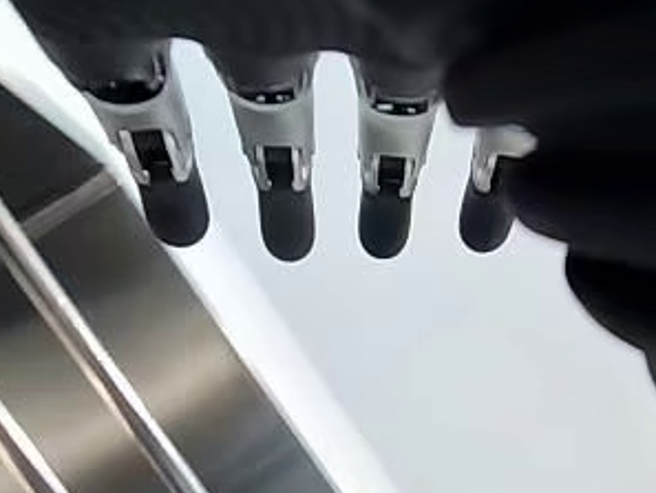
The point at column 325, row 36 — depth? 8.5 cm
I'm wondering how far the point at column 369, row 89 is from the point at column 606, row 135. 9.5 cm
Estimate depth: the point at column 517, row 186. 7.0 cm
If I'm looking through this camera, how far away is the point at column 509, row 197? 7.3 cm
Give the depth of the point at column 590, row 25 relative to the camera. 5.3 cm
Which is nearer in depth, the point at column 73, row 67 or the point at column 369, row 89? the point at column 73, row 67
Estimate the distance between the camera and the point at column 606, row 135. 5.9 cm
